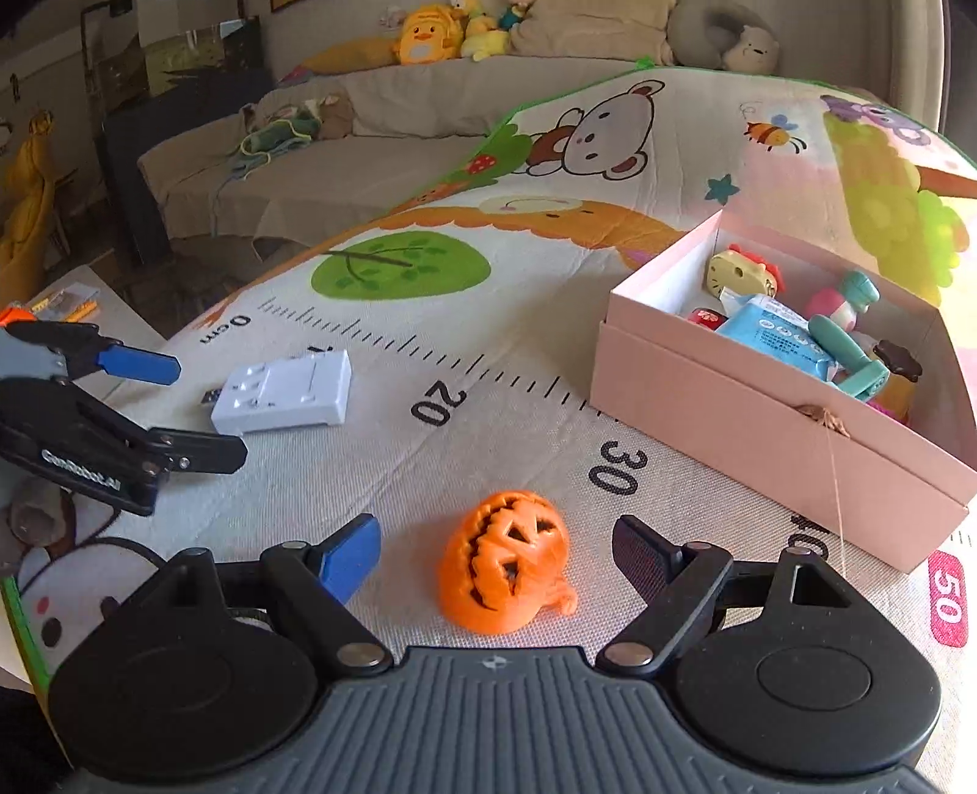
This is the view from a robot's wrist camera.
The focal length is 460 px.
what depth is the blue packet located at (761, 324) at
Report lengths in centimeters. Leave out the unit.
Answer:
21.2
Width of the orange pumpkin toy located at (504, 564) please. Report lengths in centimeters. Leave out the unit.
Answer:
4.6
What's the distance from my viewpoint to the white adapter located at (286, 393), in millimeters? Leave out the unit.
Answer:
229
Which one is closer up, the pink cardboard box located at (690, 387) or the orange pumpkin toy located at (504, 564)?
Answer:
orange pumpkin toy
